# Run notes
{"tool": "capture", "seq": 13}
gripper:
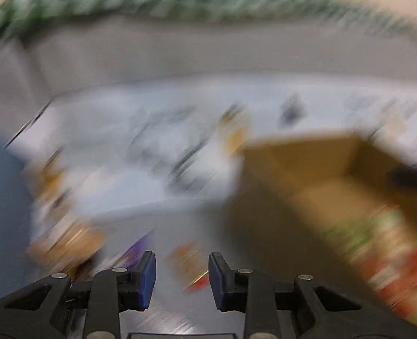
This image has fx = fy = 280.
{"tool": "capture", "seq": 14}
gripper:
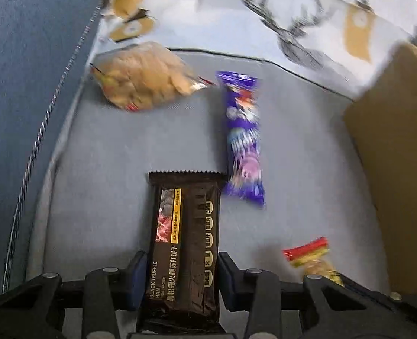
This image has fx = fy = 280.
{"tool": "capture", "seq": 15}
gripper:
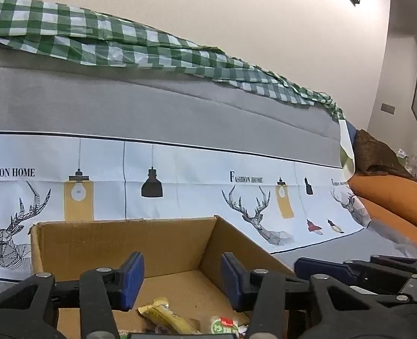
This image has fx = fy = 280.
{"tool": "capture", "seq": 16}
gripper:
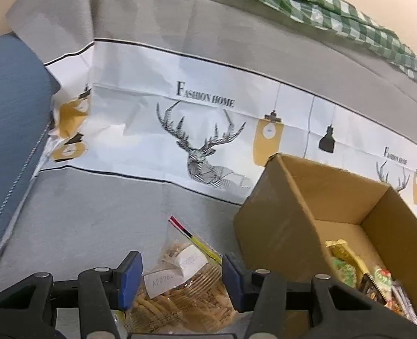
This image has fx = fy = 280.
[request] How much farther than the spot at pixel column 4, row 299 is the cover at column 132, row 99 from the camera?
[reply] 43.7 cm.
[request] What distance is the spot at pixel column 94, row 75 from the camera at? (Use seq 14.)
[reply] About 20.9 cm.
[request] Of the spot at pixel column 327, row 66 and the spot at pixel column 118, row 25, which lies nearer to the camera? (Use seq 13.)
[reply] The nearer one is the spot at pixel column 118, row 25.
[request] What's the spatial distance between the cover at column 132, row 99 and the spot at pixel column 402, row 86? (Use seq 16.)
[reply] I'd say 76.7 cm.
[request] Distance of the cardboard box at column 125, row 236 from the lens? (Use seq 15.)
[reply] I'd say 34.0 cm.
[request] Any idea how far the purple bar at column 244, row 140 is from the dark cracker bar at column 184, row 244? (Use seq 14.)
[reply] About 10.8 cm, straight-line.
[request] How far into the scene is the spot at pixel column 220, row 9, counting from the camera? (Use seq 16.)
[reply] The spot at pixel column 220, row 9 sits about 49.0 cm away.
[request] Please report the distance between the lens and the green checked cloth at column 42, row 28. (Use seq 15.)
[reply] Looks like 41.2 cm.
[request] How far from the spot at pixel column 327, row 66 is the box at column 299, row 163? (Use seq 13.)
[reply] The distance is about 43.6 cm.
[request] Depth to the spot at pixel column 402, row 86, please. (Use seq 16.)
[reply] I'd say 66.4 cm.
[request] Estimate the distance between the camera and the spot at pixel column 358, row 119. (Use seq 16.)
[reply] It's 65.9 cm away.
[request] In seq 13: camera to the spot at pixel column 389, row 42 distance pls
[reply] 79.6 cm or so.
